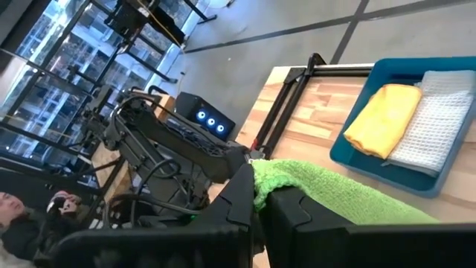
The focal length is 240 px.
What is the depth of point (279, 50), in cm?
246.6
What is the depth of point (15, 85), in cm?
351.4
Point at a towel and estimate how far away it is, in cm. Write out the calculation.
Location: (374, 133)
Endpoints: (361, 151), (410, 85)
Apparent span = √((410 - 361)² + (151 - 85)²) = 82 px
Real span ≈ 15.8 cm
Distance from the camera = focal length · real span / apparent span = 240 · 15.8 / 82 = 46.2 cm
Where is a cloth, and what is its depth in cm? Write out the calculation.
Location: (420, 152)
Endpoints: (412, 169), (455, 71)
Apparent span = √((455 - 412)² + (169 - 71)²) = 107 px
Real span ≈ 19.7 cm
Distance from the camera = focal length · real span / apparent span = 240 · 19.7 / 107 = 44.2 cm
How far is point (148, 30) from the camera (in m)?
4.228
